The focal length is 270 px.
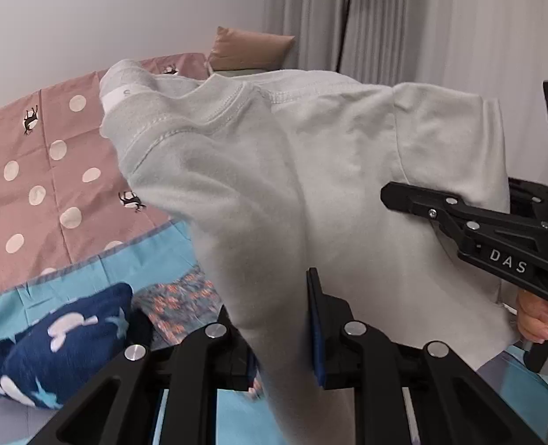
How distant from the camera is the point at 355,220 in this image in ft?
0.529

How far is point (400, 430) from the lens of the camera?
0.041 meters

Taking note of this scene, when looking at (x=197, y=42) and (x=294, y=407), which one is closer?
(x=294, y=407)

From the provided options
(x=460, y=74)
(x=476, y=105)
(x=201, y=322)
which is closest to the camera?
(x=476, y=105)

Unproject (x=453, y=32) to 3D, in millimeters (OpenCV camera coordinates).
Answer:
(640, -679, 637)

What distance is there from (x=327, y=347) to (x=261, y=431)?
0.919ft

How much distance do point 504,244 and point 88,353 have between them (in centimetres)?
38.2

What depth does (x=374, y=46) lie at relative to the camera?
2.850 feet

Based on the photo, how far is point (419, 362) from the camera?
0.065m

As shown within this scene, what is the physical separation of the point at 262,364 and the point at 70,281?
2.087ft

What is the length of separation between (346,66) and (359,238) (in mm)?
1142

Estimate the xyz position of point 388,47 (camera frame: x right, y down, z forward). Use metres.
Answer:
(0.437, -0.673, 0.828)

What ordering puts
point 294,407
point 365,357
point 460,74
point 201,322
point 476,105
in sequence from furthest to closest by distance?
point 460,74, point 201,322, point 476,105, point 294,407, point 365,357

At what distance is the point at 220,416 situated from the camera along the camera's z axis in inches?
10.65

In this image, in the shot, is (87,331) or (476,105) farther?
(87,331)

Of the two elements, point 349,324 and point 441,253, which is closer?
point 349,324

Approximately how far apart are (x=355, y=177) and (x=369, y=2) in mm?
1089

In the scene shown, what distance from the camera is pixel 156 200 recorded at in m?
0.105

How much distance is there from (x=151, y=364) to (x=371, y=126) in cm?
17.3

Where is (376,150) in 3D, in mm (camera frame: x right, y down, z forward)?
(66, -46, 164)

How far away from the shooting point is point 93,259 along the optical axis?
0.563 m

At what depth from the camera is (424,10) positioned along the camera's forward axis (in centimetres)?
66.9

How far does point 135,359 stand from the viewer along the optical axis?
0.211 feet
